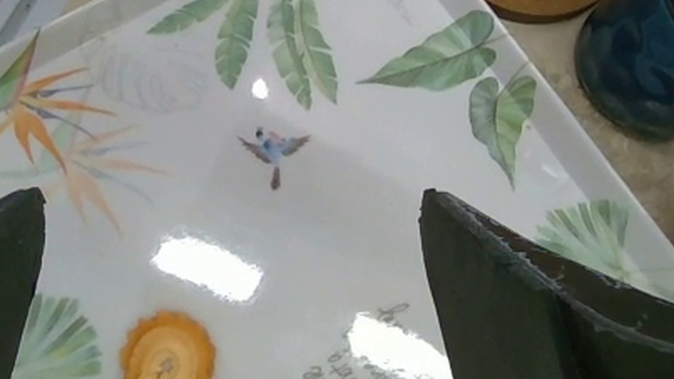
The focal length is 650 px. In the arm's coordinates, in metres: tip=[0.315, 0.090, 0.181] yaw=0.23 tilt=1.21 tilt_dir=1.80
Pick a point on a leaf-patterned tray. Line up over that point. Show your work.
Leaf-patterned tray: pixel (231, 129)
Going straight down, the gripper lands at: (239, 276)
Error right in the image: about -0.005 m
Error up in the image: about 0.070 m
Image right, in the arm's axes = (cos(yaw), sin(yaw)) = (cos(0.23), sin(0.23)) = (0.974, 0.228)
Image up, in the arm's axes = (-sin(yaw), cos(yaw)) = (-0.228, 0.974)
Move = error right * image right + error up * image up = -0.005 * (0.974, 0.228) + 0.070 * (-0.228, 0.974) = (-0.021, 0.067) m
Goal = tip + move = (0.315, 0.090) + (-0.021, 0.067) = (0.294, 0.157) m
Length of the move = sqrt((-0.021)^2 + 0.067^2) = 0.070 m
Lined up to begin with (within 0.02 m)? 0.070 >= 0.02, so no
